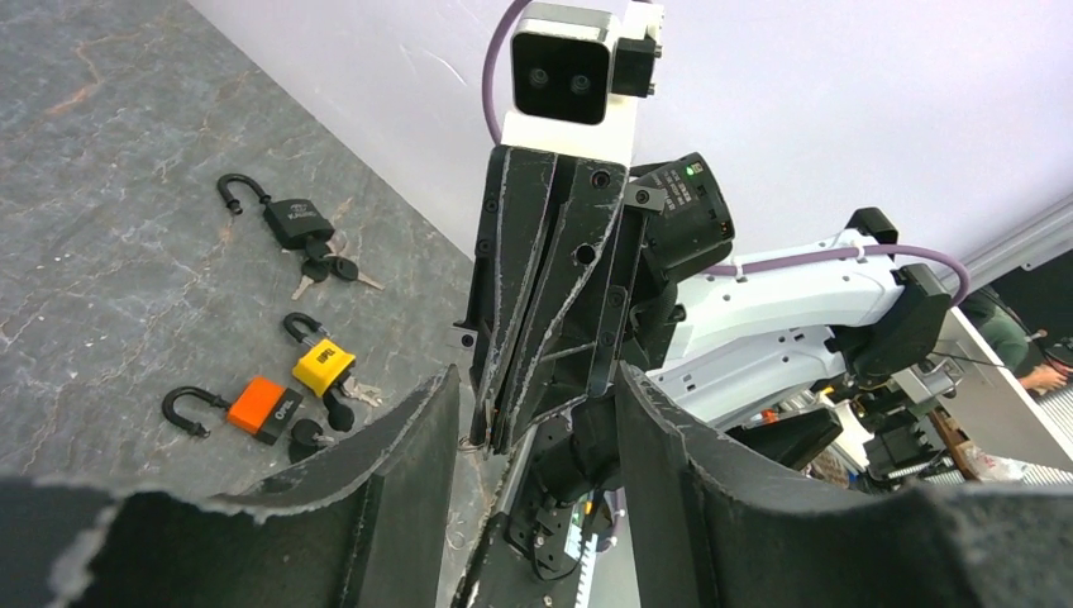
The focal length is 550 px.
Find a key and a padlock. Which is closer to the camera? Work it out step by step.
Key: at (314, 269), depth: about 57.2 cm
Padlock: at (322, 367), depth: about 48.0 cm
Comparison: 48.0 < 57.2
Closer to the camera: padlock
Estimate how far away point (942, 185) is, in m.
0.673
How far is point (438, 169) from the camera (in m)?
0.788
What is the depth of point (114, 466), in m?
0.359
